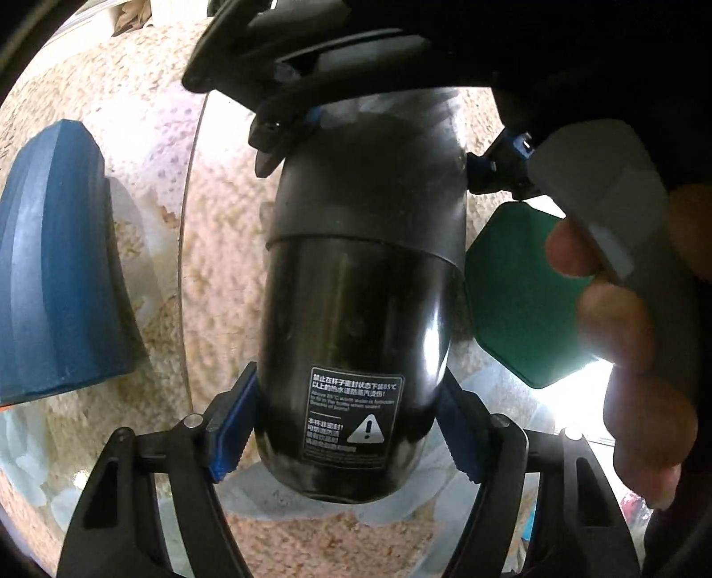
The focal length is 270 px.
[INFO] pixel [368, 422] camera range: 75 mm
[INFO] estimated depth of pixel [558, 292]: 91 mm
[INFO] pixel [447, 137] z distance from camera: 78 mm
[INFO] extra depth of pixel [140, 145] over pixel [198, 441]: 35 mm
